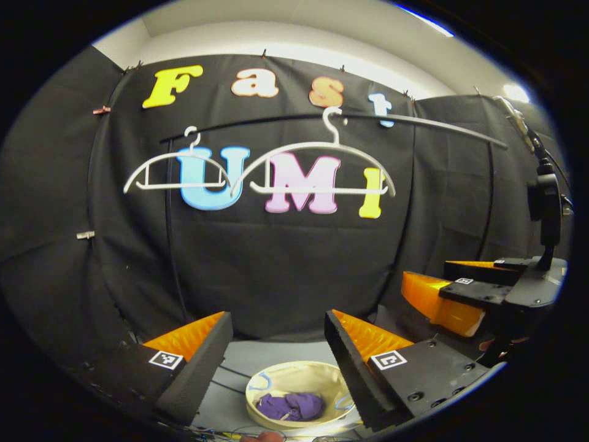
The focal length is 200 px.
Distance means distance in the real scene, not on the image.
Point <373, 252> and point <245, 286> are 75.4 cm apart.
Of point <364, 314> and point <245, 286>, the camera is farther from point <364, 314>.
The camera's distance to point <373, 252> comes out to 108.0 cm.
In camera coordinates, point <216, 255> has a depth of 83.8 cm.
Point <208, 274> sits 84.1 cm from the camera.
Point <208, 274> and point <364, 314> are 108.1 cm apart.
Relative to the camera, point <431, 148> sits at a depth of 100.3 cm.
